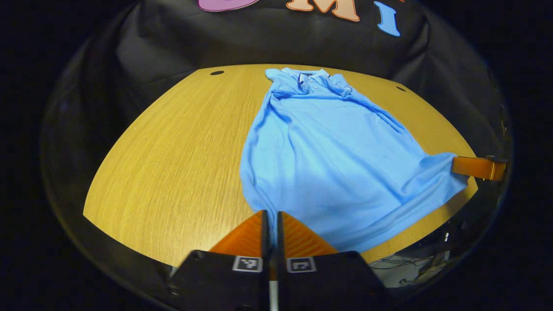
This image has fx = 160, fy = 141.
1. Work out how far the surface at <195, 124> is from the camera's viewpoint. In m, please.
0.240 m, roughly.
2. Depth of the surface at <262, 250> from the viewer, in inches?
Estimated at 3.2 in.
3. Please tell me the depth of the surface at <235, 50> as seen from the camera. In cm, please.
Looks like 48.6 cm.
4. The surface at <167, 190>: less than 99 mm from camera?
no
